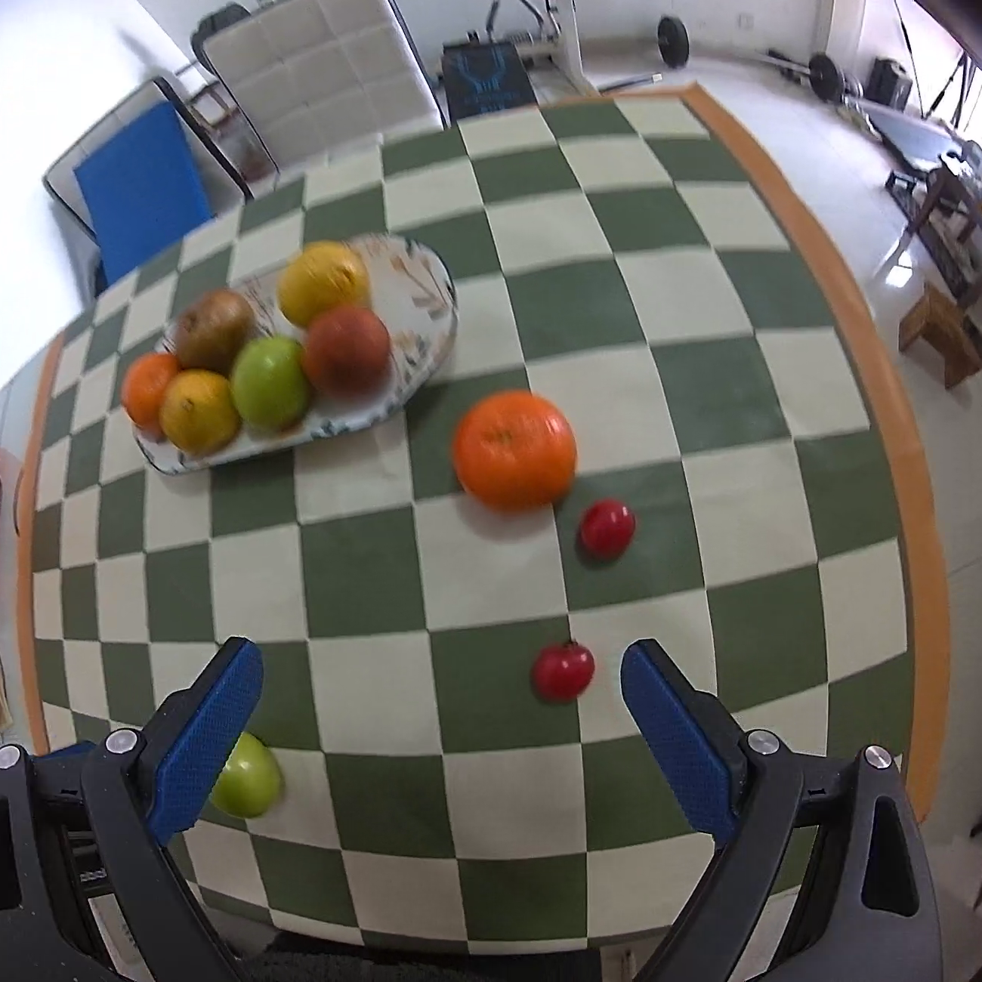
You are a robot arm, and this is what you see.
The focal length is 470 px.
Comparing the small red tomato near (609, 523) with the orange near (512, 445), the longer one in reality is the orange.
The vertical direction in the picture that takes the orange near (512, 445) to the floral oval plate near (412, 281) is up.
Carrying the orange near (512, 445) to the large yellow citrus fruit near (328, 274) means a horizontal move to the left in the frame.
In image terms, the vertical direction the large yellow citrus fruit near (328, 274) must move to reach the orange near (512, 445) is down.
